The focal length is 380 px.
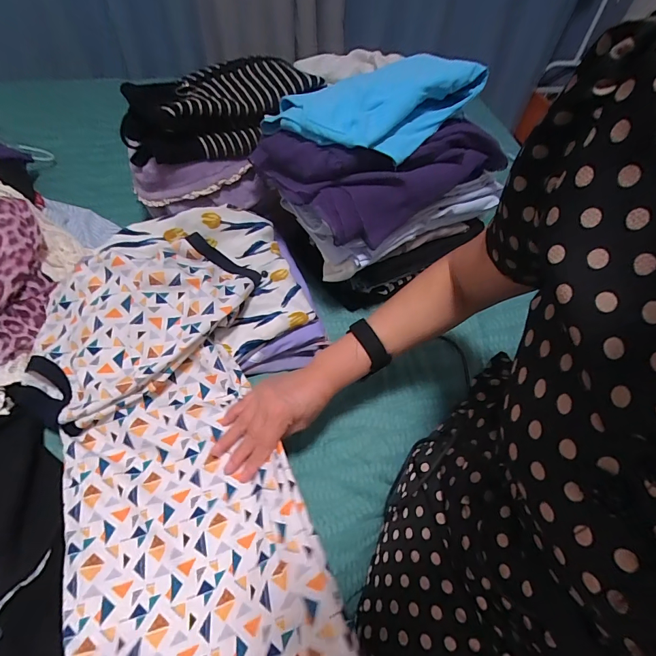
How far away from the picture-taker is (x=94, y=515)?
41.4cm

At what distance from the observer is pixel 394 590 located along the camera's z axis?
387 mm

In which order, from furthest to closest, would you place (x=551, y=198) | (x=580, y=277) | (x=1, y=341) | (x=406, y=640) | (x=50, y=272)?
(x=50, y=272) → (x=1, y=341) → (x=406, y=640) → (x=551, y=198) → (x=580, y=277)

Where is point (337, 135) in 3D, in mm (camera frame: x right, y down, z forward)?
(11, -238, 473)

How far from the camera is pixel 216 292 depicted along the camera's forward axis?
1.635 ft

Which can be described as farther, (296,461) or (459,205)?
(459,205)

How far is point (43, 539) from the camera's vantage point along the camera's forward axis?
0.418m

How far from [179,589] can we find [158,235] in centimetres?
44.9

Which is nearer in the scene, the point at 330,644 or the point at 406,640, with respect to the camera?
the point at 330,644

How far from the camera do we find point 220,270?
527 mm

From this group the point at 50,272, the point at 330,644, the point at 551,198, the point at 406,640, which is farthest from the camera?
the point at 50,272

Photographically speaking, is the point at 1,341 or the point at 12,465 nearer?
the point at 12,465

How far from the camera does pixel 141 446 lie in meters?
0.450

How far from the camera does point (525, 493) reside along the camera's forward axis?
9.74 inches

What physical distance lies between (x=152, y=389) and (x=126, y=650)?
250 millimetres

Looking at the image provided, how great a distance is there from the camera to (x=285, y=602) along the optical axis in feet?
1.068

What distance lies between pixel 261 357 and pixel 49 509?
29.8cm

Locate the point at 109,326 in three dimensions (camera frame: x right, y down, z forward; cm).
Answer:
(-27.4, -0.1, 48.1)

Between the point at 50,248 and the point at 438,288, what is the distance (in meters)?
0.620

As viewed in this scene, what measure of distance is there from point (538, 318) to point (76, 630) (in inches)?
19.25

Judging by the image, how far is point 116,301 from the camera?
48.9cm

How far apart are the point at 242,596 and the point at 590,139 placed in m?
0.440

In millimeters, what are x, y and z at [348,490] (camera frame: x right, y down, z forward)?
(25, 203, 477)
